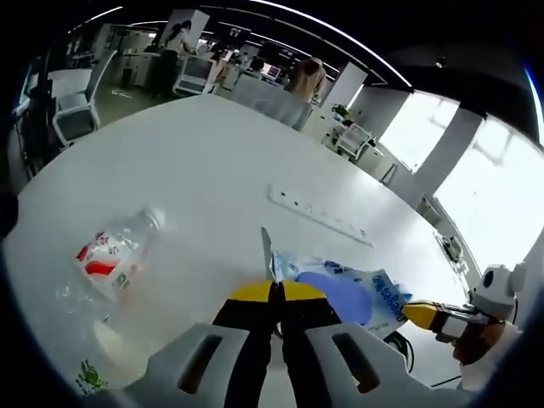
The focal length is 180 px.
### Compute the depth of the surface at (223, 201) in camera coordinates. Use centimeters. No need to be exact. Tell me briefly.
The distance between the lens and the surface at (223, 201) is 28 cm.

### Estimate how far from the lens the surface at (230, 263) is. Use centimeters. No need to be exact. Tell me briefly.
The camera sees the surface at (230, 263) at a depth of 21 cm.

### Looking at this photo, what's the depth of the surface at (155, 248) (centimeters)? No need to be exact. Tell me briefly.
The surface at (155, 248) is at a depth of 17 cm.

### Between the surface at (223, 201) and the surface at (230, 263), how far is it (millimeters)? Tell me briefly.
Between the surface at (230, 263) and the surface at (223, 201), the distance is 109 mm.

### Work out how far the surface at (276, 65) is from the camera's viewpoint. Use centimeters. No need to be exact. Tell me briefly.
The surface at (276, 65) lies at roughly 246 cm from the camera.

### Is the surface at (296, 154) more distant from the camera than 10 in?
Yep.

